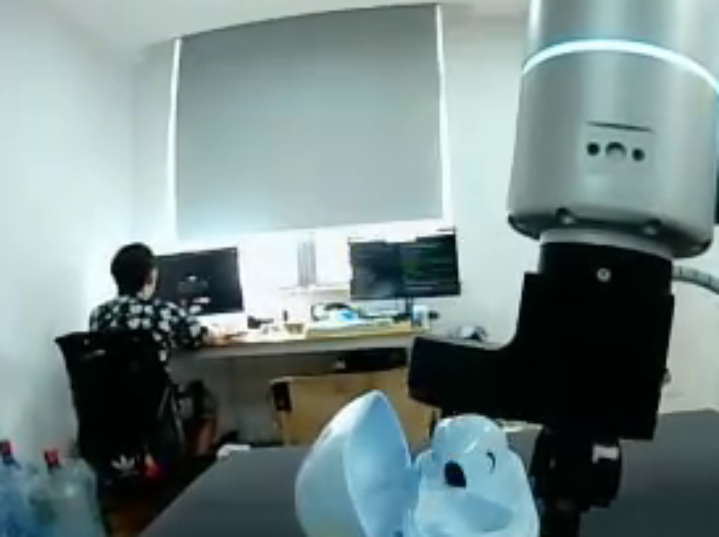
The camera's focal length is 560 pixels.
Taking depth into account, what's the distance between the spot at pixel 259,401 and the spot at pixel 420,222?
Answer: about 1.24 meters
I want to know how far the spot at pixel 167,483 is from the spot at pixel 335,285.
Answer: about 1.36 meters
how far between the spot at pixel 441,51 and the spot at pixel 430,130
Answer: about 0.48 meters
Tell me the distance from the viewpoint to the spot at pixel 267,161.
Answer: about 3.00 meters
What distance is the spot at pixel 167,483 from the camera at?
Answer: about 1.94 meters
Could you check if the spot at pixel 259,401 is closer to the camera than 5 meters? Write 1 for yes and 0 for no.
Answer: 1
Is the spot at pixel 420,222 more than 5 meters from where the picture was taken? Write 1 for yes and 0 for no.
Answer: 0
